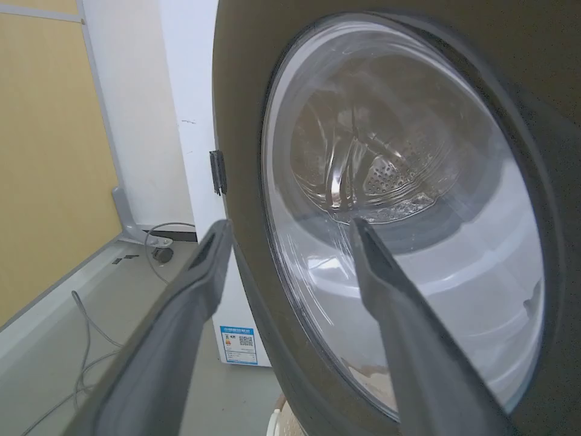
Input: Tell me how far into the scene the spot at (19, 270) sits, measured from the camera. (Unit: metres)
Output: 0.750 metres or so.
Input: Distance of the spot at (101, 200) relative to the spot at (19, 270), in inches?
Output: That's roughly 12.5 inches.
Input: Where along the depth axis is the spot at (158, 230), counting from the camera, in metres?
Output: I'd say 1.155 metres.
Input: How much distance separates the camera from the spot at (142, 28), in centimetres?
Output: The depth is 83.6 centimetres.
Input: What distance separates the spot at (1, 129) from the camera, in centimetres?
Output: It's about 66.9 centimetres away.
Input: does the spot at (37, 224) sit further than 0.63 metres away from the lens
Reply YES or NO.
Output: YES
